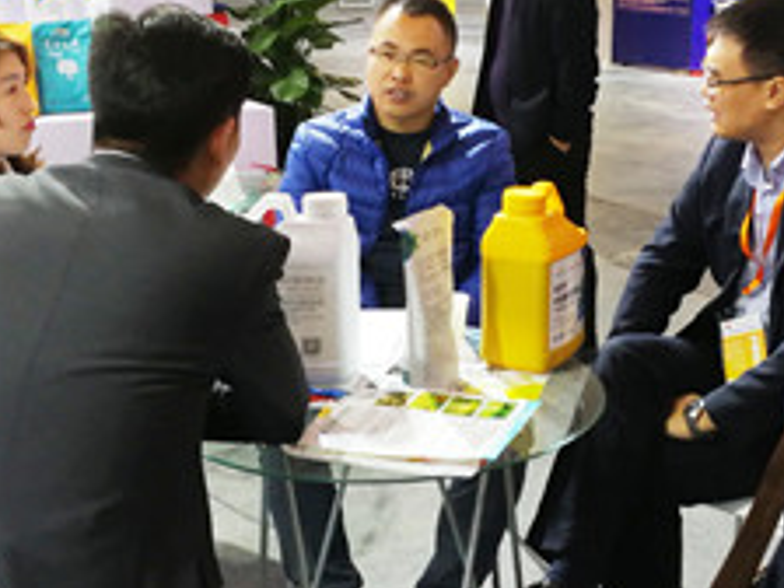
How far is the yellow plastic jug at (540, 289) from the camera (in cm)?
244.4
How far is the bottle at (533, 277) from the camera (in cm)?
225.9
